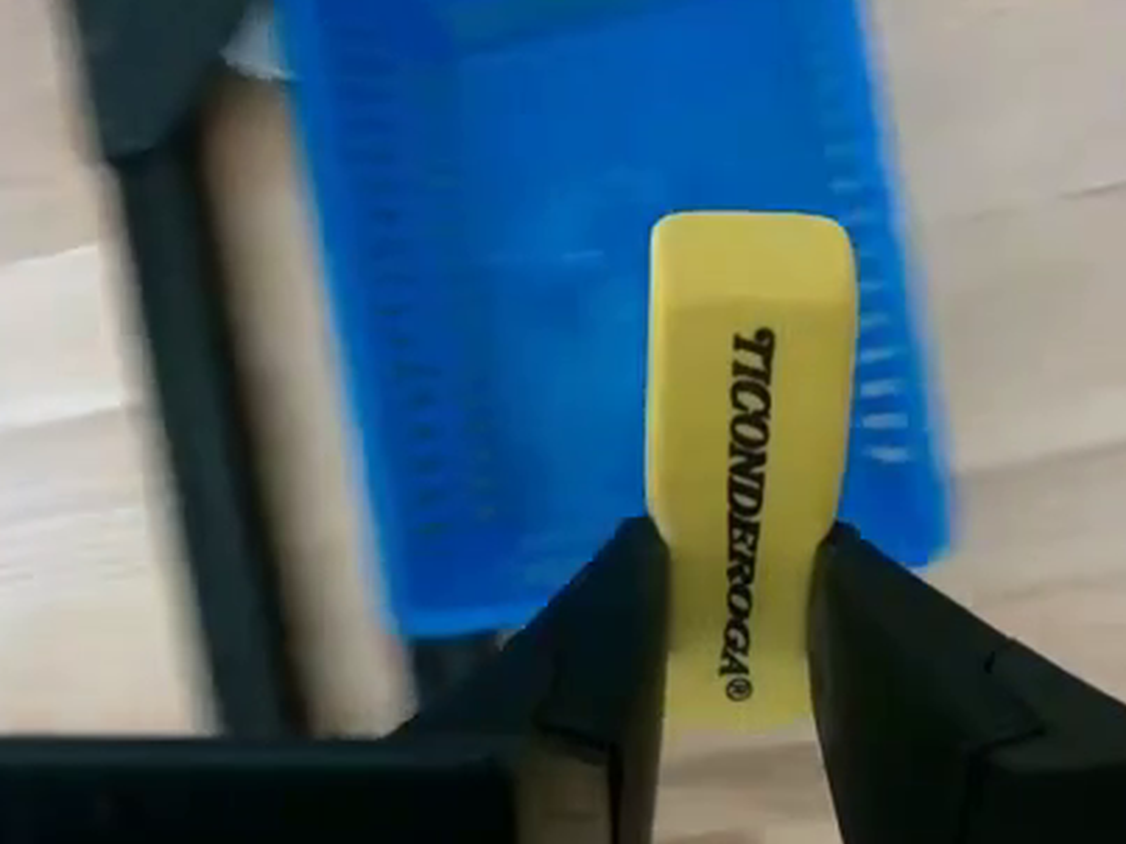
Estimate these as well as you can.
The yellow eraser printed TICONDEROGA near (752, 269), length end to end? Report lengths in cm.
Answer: 5.7
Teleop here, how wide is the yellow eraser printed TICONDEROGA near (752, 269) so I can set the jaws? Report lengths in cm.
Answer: 2.0
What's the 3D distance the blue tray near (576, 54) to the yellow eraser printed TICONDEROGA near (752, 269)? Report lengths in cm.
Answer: 17.1
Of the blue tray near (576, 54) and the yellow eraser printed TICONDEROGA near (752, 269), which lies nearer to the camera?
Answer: yellow eraser printed TICONDEROGA
